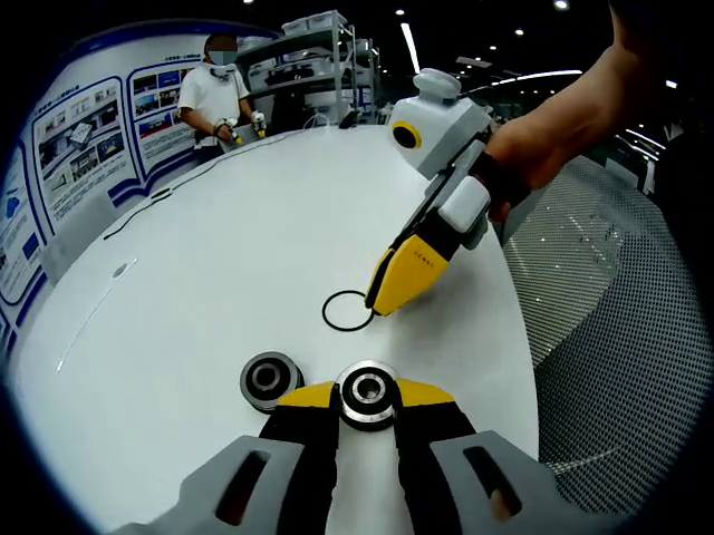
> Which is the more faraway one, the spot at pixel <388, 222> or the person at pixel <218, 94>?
It would be the person at pixel <218, 94>.
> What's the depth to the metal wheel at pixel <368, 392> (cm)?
12.6 cm, roughly.
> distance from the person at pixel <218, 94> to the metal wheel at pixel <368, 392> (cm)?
My estimate is 166.1 cm.
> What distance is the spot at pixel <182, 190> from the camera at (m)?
Roughly 0.576 m from the viewpoint.
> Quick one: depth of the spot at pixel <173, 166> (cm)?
About 156.3 cm from the camera.
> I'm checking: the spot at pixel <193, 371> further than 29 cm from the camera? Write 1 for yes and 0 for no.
0
